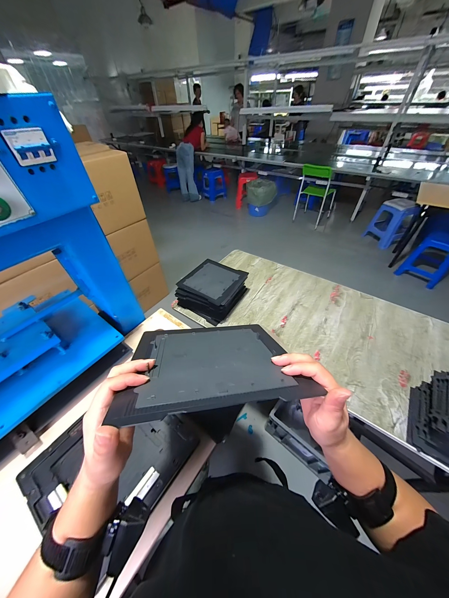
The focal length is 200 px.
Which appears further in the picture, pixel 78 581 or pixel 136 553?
pixel 136 553

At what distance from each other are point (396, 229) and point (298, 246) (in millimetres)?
1001

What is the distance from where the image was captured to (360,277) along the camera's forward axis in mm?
2243

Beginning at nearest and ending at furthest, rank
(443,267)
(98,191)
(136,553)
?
1. (136,553)
2. (98,191)
3. (443,267)

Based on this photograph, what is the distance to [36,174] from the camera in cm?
34.9

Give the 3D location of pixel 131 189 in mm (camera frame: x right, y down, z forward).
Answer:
(-577, -679, 1253)

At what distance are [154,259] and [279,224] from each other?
178.8cm

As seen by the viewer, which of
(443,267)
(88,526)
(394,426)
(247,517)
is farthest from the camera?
(443,267)

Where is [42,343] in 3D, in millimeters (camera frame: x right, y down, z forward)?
(-482, 118, 535)

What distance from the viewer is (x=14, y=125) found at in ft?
1.012

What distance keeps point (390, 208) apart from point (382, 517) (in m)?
2.712

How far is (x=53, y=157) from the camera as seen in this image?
354 millimetres

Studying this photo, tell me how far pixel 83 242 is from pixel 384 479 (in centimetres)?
74.0

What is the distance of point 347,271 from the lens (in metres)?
2.364

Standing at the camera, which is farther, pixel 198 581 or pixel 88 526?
pixel 198 581

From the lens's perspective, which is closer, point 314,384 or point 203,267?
point 314,384

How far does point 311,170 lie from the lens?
2.276m

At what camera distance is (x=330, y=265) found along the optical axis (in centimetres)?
246.8

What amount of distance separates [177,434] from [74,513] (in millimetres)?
279

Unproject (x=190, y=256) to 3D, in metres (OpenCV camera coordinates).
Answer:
(-0.429, -0.529, 2.509)

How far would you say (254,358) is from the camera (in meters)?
0.309

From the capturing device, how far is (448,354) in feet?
2.400

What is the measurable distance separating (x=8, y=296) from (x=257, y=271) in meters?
1.279
